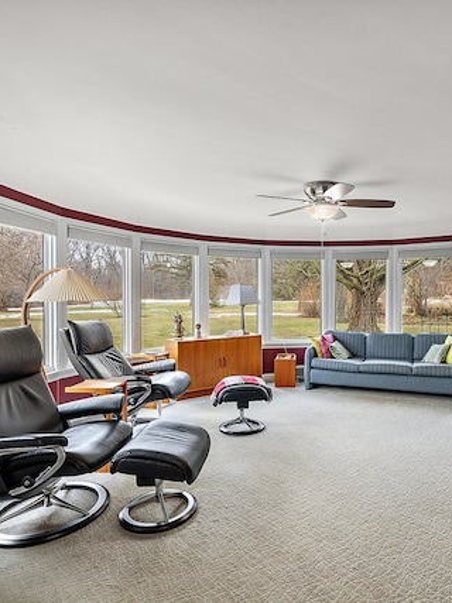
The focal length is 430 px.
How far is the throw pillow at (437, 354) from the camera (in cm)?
575.4
